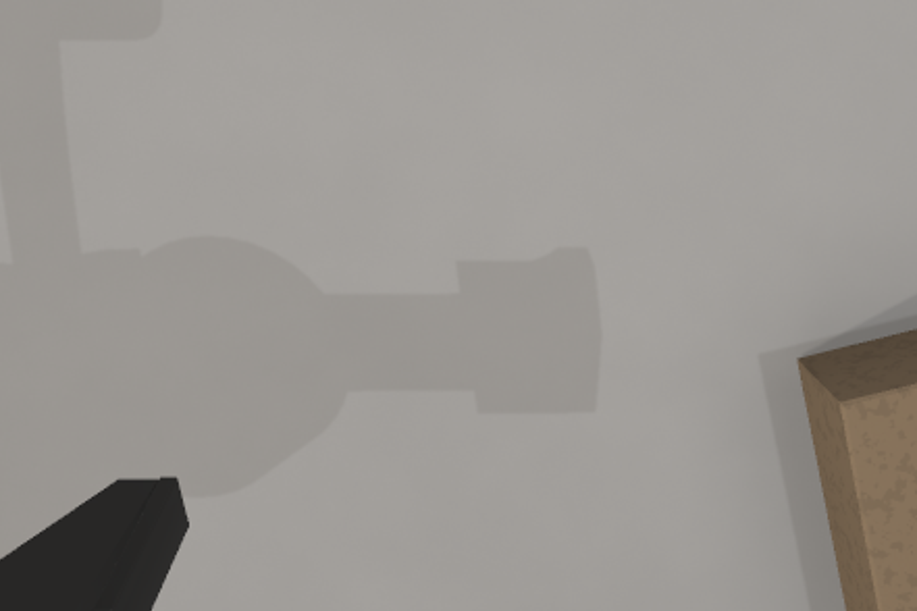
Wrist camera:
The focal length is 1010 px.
Q: How far ahead along the tool axis is the box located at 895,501 from the TCP?
A: 3.2 inches
Q: aligned with the box within 2 inches? True or false?
A: false
Q: How much space is there between your fingertips and point 874,570?
A: 5.4 inches
Q: how much further forward from the jaw tips to point 348,36
A: 5.5 inches
Q: If the gripper were to line up with point 348,36, would it shift left or right?
A: left
Q: Need depth of point 841,591 from the camera.
A: 11.0 inches
Q: Is point 841,591 to your left, gripper-wise? True or false?
A: false
